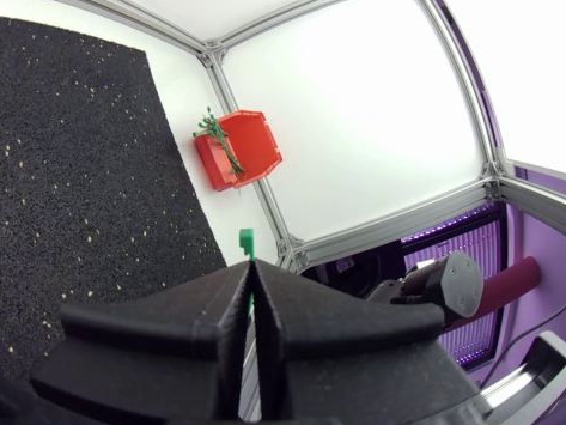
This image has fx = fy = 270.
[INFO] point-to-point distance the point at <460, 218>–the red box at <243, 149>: 267.8 cm
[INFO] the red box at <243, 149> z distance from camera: 71.1 cm
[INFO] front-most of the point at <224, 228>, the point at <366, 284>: The point at <224, 228>
